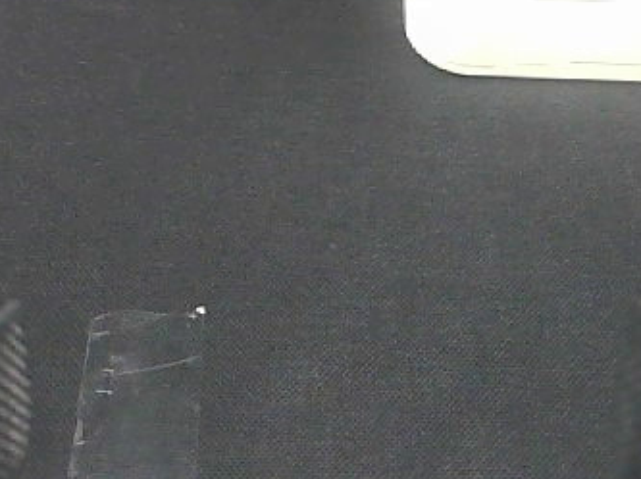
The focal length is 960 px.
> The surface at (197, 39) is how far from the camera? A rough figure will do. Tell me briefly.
The surface at (197, 39) lies at roughly 18 inches from the camera.
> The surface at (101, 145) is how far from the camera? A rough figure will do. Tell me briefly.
The surface at (101, 145) lies at roughly 16 inches from the camera.
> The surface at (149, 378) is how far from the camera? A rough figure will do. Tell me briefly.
The surface at (149, 378) lies at roughly 14 inches from the camera.
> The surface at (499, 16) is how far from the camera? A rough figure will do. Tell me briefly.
The surface at (499, 16) lies at roughly 16 inches from the camera.
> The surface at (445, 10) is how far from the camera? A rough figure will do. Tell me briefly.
The surface at (445, 10) lies at roughly 16 inches from the camera.
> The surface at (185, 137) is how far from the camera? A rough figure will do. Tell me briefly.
The surface at (185, 137) lies at roughly 16 inches from the camera.
